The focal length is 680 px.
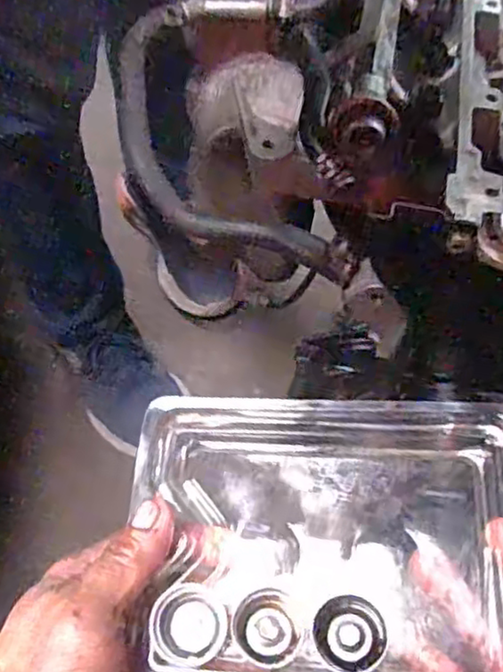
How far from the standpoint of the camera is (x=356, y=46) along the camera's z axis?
1.291ft

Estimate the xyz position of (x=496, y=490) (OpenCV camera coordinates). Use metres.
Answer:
(0.112, 0.071, 0.312)

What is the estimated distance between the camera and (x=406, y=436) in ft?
1.090

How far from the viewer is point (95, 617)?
0.849ft

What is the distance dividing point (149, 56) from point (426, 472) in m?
0.330

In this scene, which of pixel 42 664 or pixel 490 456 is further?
pixel 490 456

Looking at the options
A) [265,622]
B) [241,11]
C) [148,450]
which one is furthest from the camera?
[241,11]

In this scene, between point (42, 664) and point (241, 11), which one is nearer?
point (42, 664)

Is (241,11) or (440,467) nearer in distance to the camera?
(440,467)

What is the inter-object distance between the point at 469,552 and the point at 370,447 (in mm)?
65

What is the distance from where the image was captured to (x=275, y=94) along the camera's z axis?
431mm

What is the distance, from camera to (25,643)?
0.832ft

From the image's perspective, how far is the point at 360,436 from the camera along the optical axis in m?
0.336

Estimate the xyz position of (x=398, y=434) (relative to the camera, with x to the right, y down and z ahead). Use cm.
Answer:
(7.2, 4.9, 33.3)

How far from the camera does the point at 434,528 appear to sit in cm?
31.4

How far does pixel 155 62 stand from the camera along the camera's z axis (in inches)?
18.55

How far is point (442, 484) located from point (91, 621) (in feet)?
0.559

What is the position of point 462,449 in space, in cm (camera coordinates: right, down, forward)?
(10.1, 5.5, 32.4)

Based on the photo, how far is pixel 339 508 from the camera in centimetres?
32.3

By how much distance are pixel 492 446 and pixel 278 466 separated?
0.333 feet

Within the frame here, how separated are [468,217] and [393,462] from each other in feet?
0.404

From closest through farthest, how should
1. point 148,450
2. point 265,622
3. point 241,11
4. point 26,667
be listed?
point 26,667
point 265,622
point 148,450
point 241,11

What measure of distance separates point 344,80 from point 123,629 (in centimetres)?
29.8
